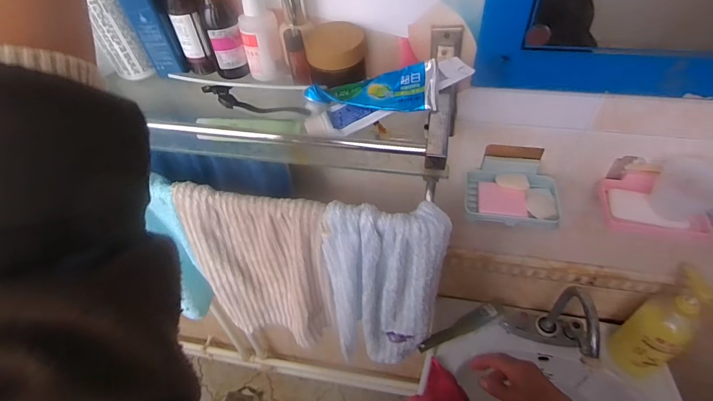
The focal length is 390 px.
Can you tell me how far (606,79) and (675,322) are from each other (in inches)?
17.93

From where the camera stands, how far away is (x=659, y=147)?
50.3 centimetres

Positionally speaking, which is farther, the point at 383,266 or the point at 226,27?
the point at 383,266

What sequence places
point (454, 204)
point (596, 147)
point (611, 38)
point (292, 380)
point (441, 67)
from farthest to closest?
1. point (292, 380)
2. point (611, 38)
3. point (454, 204)
4. point (596, 147)
5. point (441, 67)

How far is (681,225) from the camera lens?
0.492 metres

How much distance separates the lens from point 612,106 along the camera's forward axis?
1.556 ft

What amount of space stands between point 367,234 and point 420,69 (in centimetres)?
21.5

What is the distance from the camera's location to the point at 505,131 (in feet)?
1.767

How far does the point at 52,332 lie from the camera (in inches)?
5.43

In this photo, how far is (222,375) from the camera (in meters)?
1.557

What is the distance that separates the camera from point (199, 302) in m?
0.790

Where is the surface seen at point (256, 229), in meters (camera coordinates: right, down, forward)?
(-0.145, 0.042, 0.559)

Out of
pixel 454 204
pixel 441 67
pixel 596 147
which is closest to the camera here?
pixel 441 67

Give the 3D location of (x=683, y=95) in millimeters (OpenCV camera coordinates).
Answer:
(374, -120, 441)

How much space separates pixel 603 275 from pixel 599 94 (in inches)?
15.69

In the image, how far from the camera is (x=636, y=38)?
1175 mm

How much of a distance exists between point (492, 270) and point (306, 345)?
39.3 cm

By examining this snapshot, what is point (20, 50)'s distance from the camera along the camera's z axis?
0.143m

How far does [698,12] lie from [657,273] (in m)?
0.828

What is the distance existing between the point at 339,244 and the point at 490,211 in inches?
8.38

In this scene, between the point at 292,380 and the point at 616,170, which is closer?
the point at 616,170

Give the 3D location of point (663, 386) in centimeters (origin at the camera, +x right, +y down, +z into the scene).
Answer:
(55.3, 33.6, 69.4)

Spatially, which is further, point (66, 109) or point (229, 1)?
point (229, 1)
